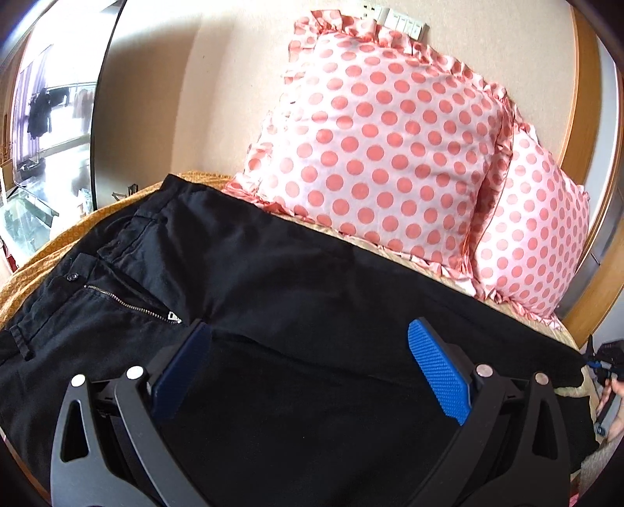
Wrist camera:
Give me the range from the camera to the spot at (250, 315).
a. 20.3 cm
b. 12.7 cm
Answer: a. 20.3 cm
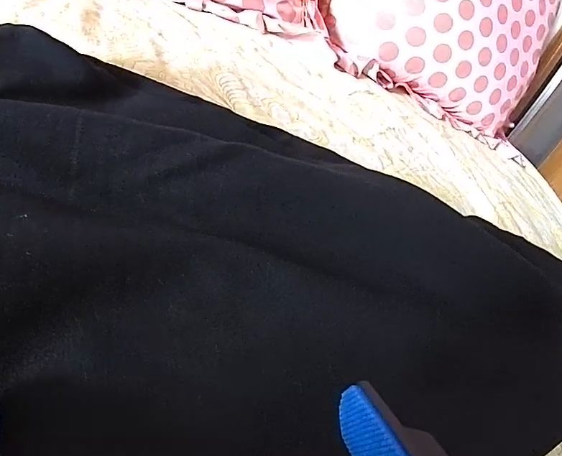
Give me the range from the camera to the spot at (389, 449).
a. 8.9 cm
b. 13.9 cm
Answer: a. 8.9 cm
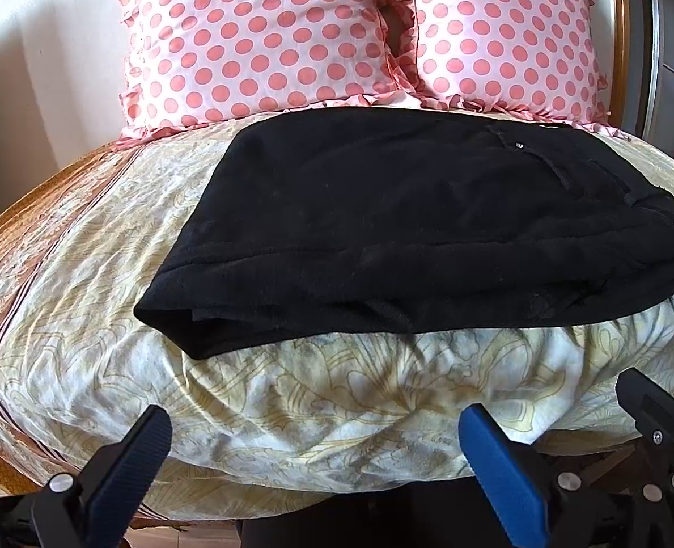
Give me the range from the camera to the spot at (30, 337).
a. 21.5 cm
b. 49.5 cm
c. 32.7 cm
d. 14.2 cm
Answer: d. 14.2 cm
